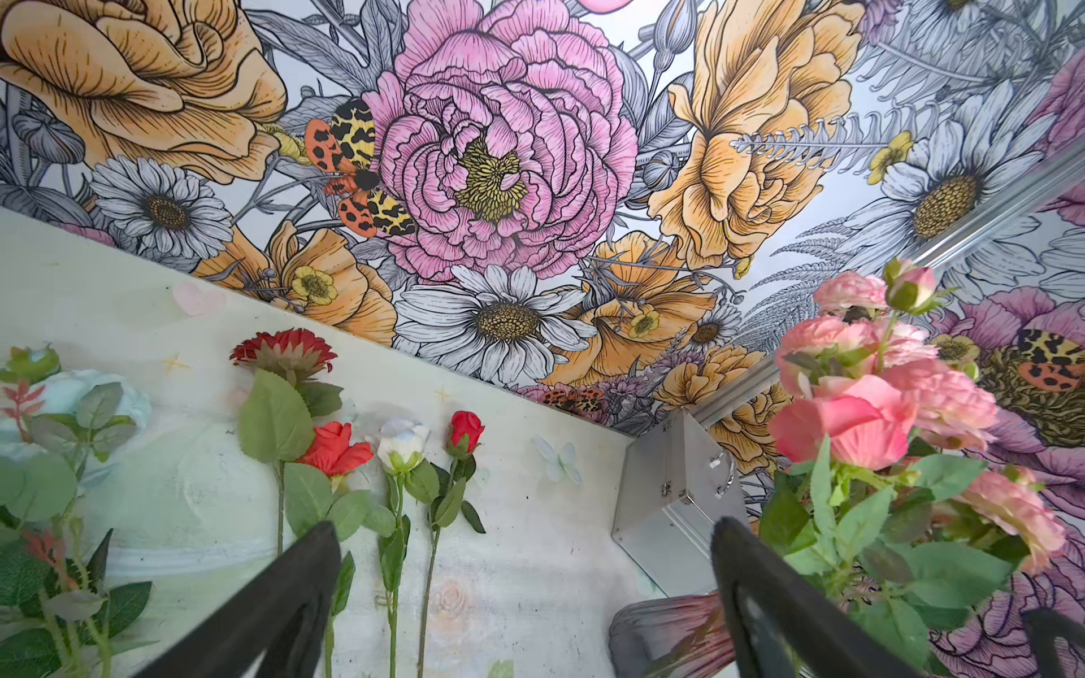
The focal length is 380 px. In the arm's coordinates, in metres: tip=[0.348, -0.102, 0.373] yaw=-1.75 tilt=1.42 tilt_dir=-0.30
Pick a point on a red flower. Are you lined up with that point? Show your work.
Red flower: pixel (333, 455)
Going straight down, the gripper lands: below the picture
Offset right in the picture ≈ -0.012 m
Offset up in the picture ≈ 0.198 m
Picture right, in the arm's axes = (cos(yaw), sin(yaw)) = (cos(-1.75), sin(-1.75)) = (-0.178, -0.984)
Picture up, in the arm's axes = (-sin(yaw), cos(yaw)) = (0.984, -0.178)
Move = offset right × picture right + offset up × picture up = -0.012 × (-0.178, -0.984) + 0.198 × (0.984, -0.178) = (0.197, -0.023) m
Target = tip + move = (0.348, -0.102) + (0.197, -0.023) = (0.545, -0.125) m
Distance to move = √(0.197² + (-0.023)²) = 0.198 m
Lined up (within 0.02 m)? 0.198 ≥ 0.02, so no
